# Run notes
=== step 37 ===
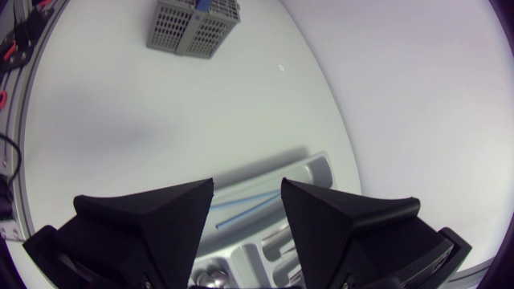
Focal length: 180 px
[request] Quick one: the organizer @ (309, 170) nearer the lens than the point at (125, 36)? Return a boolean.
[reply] False
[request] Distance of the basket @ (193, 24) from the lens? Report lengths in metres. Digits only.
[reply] 0.249
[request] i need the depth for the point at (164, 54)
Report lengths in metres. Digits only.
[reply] 0.303
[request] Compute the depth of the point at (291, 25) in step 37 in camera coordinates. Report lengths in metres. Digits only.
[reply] 0.683
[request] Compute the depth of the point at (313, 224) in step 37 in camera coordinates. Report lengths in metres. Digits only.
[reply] 0.073
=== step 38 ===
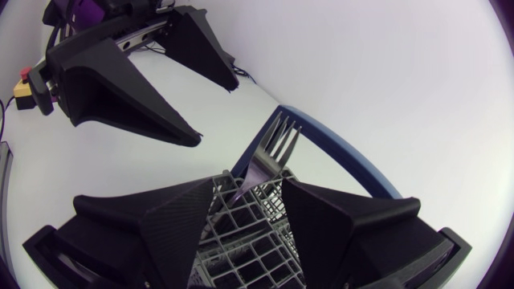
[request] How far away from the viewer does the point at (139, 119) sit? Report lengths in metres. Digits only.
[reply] 0.086
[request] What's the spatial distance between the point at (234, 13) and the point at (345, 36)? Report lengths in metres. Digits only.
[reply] 0.682
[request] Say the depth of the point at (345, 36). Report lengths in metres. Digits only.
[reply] 0.527
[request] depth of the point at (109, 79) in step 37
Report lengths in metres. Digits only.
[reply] 0.227
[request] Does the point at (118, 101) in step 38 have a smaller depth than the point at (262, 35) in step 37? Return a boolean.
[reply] True
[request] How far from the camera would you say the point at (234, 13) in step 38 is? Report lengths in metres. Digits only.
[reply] 0.907
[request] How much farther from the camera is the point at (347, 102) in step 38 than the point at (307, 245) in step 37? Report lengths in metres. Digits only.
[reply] 0.493
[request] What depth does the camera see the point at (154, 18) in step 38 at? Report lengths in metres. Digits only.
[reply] 0.112
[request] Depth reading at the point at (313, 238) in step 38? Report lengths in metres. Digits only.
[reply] 0.070
